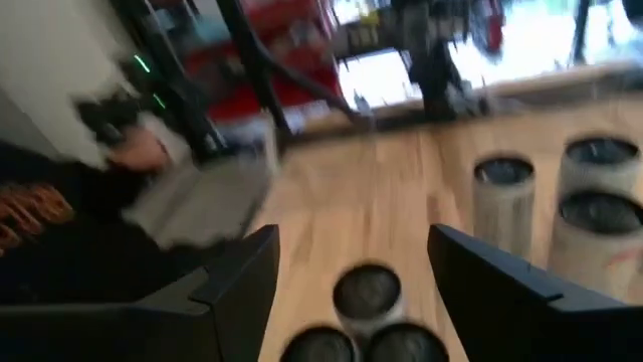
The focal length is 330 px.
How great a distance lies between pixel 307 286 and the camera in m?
0.452

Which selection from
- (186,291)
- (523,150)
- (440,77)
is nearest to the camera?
(186,291)

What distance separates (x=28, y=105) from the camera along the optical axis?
5.290 feet

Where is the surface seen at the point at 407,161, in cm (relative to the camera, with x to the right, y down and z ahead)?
(14.9, -3.6, 60.5)

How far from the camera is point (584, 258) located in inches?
9.74

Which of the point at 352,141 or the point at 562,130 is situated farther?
the point at 352,141

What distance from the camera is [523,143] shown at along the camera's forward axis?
55.3 centimetres

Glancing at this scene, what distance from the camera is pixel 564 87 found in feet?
2.123

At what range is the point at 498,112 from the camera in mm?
645

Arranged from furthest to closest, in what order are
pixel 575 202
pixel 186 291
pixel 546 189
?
pixel 546 189
pixel 575 202
pixel 186 291

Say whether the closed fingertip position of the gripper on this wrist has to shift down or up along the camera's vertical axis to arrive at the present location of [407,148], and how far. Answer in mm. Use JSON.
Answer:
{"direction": "up", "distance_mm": 83}

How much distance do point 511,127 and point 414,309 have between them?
1.327 ft

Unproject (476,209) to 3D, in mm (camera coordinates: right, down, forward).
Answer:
(152, 29, 331)

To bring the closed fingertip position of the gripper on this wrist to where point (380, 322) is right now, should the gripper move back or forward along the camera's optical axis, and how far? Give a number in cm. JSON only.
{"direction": "forward", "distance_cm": 11.9}

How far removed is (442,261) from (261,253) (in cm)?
5.2

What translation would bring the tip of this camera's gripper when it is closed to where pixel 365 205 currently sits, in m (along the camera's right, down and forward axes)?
(0.053, 0.022, 0.436)

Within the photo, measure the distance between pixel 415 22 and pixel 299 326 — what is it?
451 millimetres

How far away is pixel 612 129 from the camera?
52.0 centimetres

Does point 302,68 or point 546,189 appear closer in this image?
point 546,189

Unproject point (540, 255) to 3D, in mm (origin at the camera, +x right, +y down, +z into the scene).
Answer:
(256, 90, 389)

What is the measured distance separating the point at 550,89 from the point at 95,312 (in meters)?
0.807

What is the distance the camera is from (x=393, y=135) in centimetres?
69.0

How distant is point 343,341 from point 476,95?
62.1cm

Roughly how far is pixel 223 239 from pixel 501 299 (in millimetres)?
557

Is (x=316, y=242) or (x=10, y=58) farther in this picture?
(x=10, y=58)

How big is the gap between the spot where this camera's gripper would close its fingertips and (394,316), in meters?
0.150

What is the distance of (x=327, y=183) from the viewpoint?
62.2 cm
